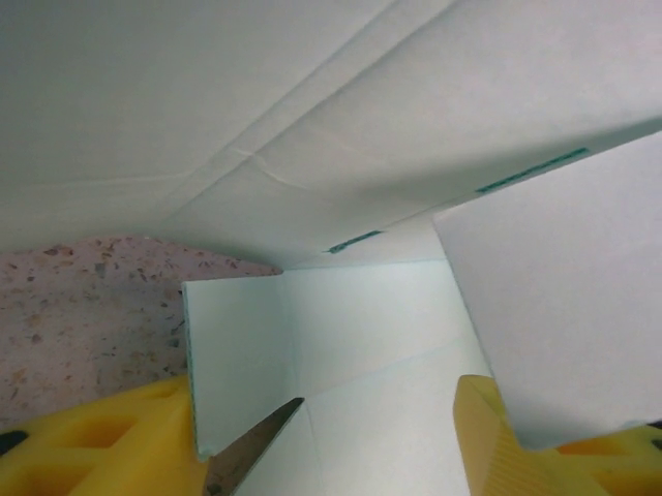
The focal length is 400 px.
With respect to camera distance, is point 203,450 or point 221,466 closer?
point 203,450

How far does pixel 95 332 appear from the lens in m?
0.104

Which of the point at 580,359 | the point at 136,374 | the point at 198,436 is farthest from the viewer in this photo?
the point at 136,374

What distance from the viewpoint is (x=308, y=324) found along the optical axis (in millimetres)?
154

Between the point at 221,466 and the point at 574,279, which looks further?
the point at 221,466

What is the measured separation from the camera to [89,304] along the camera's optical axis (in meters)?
0.105

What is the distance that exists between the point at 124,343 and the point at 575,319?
0.105 m

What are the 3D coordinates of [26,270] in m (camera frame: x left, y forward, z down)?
(0.076, 0.099, 0.006)

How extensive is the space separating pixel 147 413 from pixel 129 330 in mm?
45

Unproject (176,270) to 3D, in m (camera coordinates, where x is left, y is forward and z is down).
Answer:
(0.047, 0.123, 0.007)

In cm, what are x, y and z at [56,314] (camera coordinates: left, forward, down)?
(6.9, 10.0, 1.7)

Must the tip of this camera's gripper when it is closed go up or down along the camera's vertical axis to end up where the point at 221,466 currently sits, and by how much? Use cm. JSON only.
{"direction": "down", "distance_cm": 2.8}

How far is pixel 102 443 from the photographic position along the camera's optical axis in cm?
7.2

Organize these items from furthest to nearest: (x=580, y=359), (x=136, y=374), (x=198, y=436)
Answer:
(x=136, y=374) → (x=198, y=436) → (x=580, y=359)

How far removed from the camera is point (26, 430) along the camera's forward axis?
65 millimetres

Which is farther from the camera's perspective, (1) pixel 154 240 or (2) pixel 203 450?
(1) pixel 154 240

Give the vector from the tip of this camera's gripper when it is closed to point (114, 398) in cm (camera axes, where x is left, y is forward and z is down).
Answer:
(4.3, -1.7, -0.5)

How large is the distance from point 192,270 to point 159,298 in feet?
0.045

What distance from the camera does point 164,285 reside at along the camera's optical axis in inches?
4.71

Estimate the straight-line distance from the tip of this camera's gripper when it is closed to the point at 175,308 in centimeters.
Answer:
5.7

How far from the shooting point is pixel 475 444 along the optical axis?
8.2 cm

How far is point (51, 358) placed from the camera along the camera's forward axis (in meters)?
0.097

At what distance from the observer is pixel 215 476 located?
0.111 m

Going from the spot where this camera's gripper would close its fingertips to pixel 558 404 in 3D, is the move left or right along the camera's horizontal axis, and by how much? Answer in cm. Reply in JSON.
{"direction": "right", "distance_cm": 3.0}

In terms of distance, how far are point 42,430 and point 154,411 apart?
1.7cm
